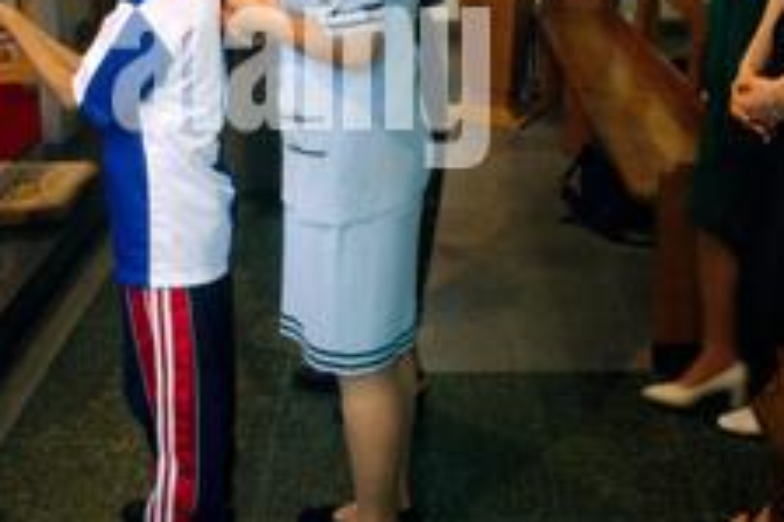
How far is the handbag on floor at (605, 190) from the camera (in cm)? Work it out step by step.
Opposite edges: (574, 156), (647, 243)
Real size ~ 34.8 cm
Size in pixels = sqrt((647 - 574)**2 + (243 - 156)**2) = 114 px
Focal length ~ 1520 px
Distance from the camera = focal length * real size / size in pixels = 1520 * 34.8 / 114 = 464.0 cm
